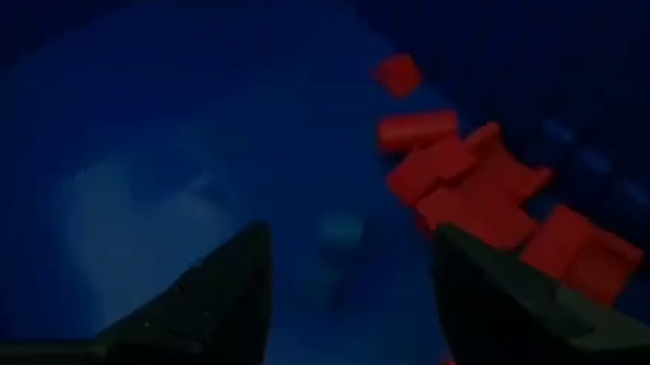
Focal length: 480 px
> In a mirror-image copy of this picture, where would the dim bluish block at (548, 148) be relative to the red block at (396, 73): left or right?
Left.
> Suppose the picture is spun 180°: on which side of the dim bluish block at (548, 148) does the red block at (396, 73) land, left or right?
Right.
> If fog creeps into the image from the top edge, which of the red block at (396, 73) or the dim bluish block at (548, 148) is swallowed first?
The red block.
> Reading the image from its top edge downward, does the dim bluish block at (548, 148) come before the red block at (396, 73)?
No.
